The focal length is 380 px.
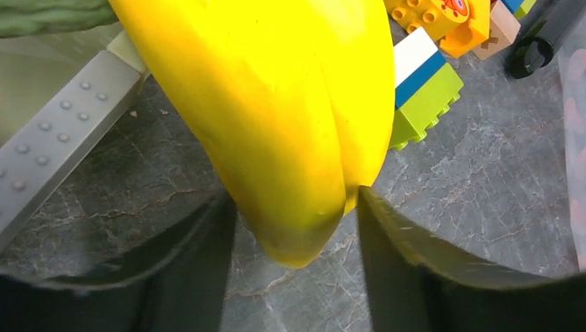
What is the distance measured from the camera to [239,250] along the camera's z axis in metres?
0.092

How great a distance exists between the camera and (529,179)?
301mm

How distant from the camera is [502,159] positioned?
29.1 centimetres

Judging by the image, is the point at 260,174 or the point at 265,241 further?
the point at 265,241

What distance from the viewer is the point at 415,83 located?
22.0cm

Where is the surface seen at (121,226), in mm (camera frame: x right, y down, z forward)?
(-72, 25, 161)

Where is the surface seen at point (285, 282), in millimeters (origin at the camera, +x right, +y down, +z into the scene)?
(-3, 56, 187)

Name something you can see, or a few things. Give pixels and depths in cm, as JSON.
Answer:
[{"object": "yellow banana", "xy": [275, 69], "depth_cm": 8.5}]

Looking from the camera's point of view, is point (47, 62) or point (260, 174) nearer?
point (260, 174)

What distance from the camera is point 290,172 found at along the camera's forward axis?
102mm

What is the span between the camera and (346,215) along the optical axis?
0.111 m

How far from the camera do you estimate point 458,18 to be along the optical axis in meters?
0.260

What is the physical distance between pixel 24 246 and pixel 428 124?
20.5cm

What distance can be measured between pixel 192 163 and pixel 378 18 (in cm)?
11.1

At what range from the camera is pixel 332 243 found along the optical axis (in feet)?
0.663

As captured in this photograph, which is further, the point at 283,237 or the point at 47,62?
the point at 47,62

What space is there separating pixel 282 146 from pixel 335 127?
2.0 centimetres

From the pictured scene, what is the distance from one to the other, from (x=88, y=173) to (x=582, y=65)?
1.600 ft
